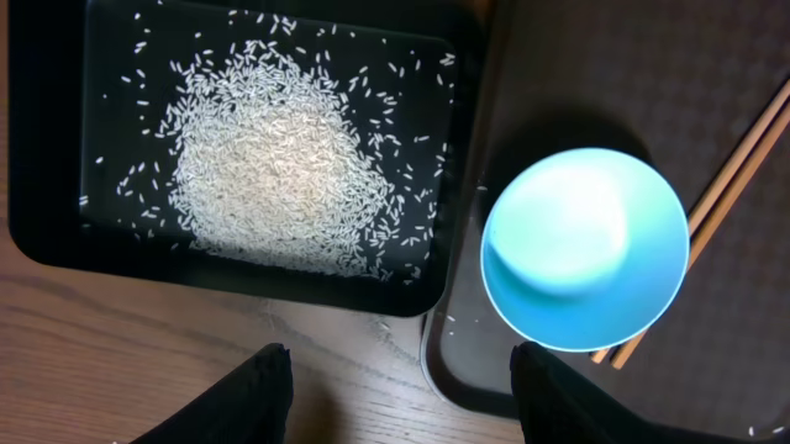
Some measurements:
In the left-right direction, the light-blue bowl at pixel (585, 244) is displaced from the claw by 0.129 m right.
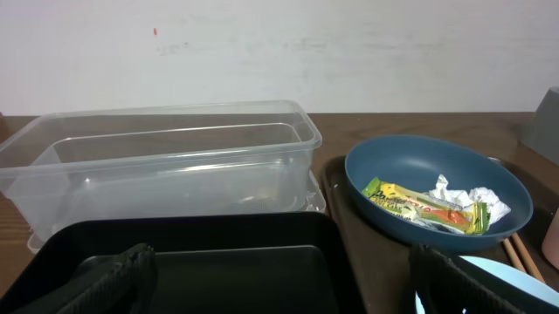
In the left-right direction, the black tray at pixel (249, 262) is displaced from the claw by 0.032 m left.
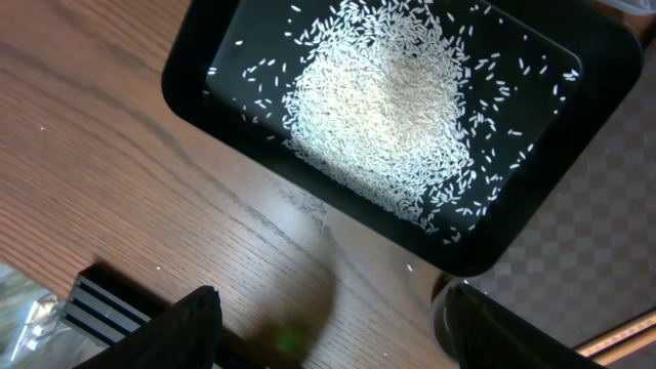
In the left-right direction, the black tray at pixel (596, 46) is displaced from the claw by 0.175 m right.
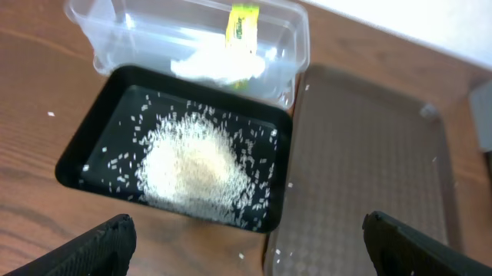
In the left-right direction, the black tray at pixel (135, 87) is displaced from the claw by 0.174 m left.
